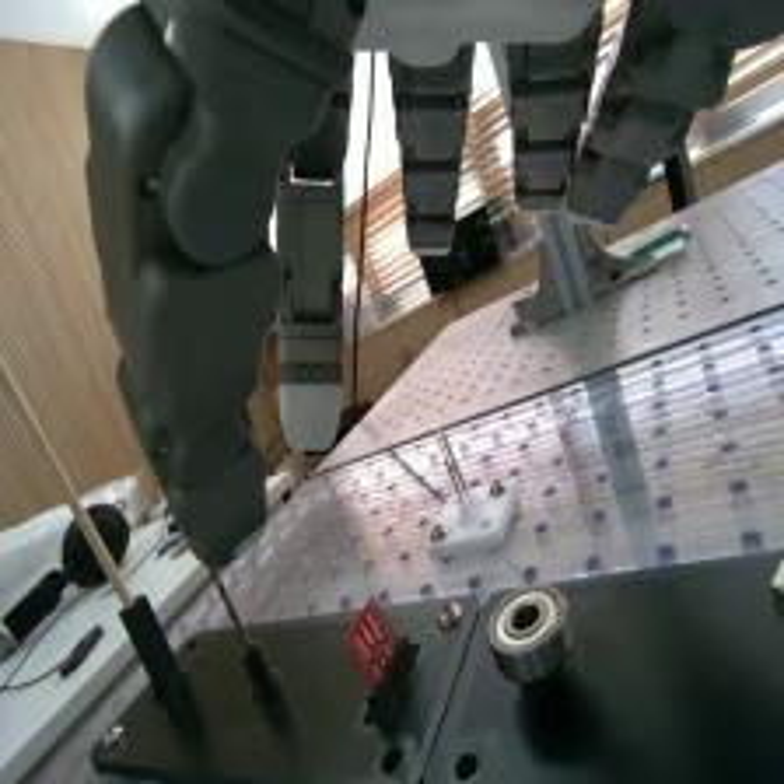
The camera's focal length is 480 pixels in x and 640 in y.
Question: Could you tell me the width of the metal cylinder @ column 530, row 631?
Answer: 0.9in

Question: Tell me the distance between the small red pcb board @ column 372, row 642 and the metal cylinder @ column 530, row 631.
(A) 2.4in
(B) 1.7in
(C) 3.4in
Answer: A

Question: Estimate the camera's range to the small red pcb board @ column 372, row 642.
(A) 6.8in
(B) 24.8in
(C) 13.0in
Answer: A

